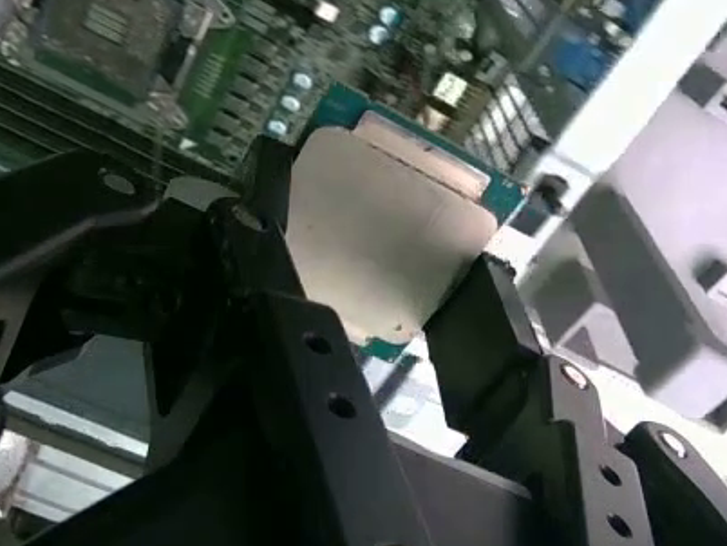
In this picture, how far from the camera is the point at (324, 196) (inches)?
5.6 in
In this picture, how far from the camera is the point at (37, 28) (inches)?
12.6 in
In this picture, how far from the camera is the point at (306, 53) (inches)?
13.1 in
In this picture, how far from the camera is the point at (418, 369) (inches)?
10.2 in
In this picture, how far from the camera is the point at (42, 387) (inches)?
18.1 in
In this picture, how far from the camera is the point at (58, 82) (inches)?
13.2 in
